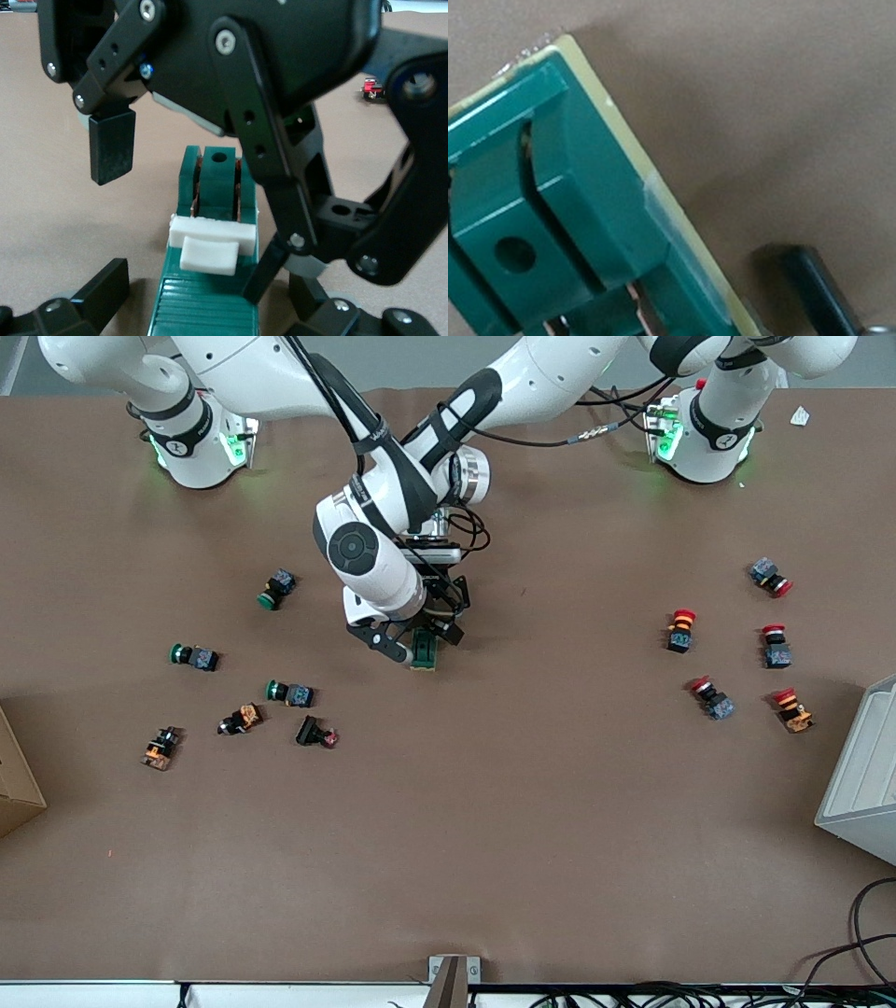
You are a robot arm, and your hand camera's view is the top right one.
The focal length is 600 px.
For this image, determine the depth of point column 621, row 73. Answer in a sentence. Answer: That's 15.0 cm.
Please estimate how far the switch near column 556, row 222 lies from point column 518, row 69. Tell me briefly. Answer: 4.1 cm
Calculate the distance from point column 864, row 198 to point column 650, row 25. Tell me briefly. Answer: roughly 7.0 cm
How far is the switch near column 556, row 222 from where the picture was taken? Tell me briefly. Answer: About 11.6 cm.
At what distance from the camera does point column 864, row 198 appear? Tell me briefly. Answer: Somewhere near 16.0 cm.
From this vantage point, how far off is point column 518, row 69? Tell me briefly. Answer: Somewhere near 13.7 cm.
